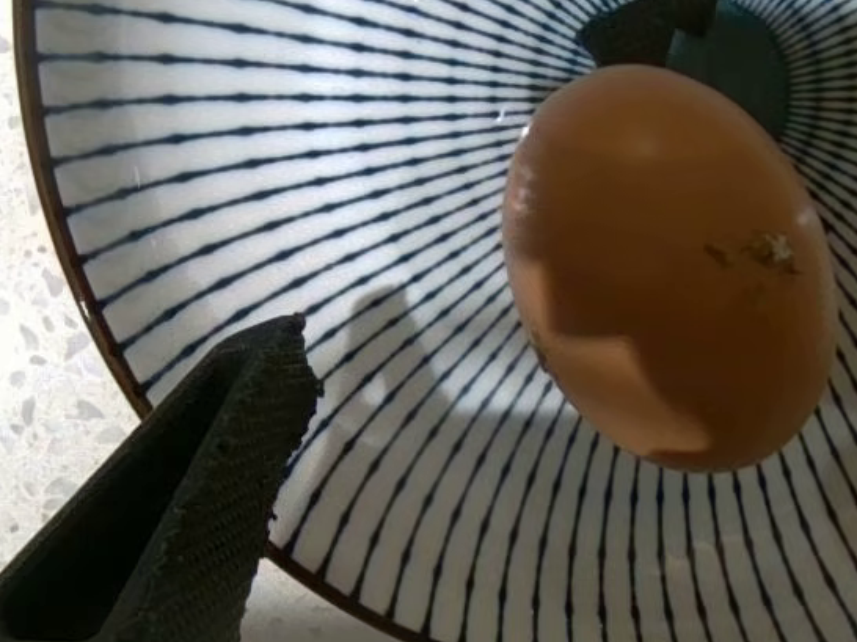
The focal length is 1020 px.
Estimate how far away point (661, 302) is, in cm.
12.2
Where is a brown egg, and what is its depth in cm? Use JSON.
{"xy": [672, 286], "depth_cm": 12.1}
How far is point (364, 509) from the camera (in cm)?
16.0
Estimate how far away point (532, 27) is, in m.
0.153
